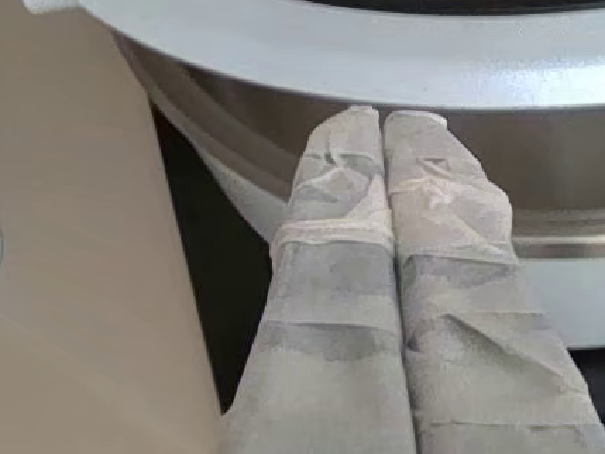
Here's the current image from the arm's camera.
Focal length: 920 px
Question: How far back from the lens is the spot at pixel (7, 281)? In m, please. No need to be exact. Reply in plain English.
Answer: The distance between the lens and the spot at pixel (7, 281) is 0.41 m.

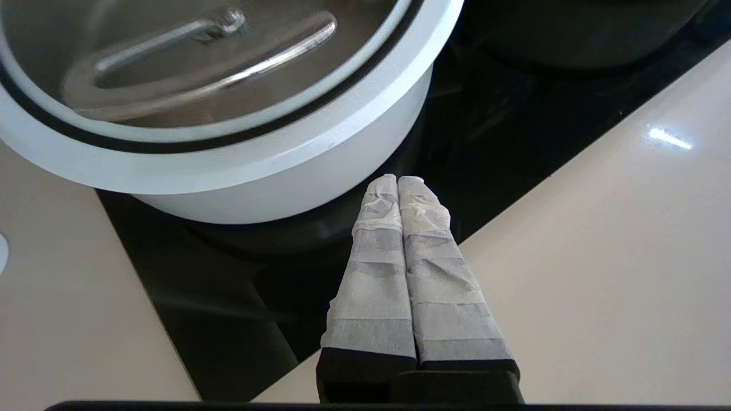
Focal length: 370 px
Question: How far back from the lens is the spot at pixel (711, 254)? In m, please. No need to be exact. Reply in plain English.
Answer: The distance between the lens and the spot at pixel (711, 254) is 0.28 m.

